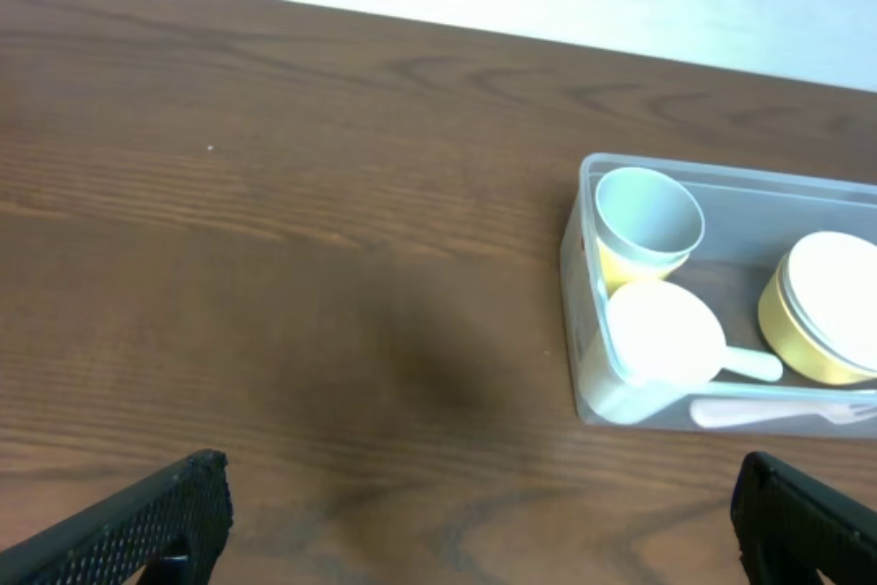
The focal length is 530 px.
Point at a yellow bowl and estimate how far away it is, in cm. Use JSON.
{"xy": [801, 351], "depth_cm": 39.1}
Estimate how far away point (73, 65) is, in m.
0.49
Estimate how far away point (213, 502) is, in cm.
9.1
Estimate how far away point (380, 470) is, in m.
0.33
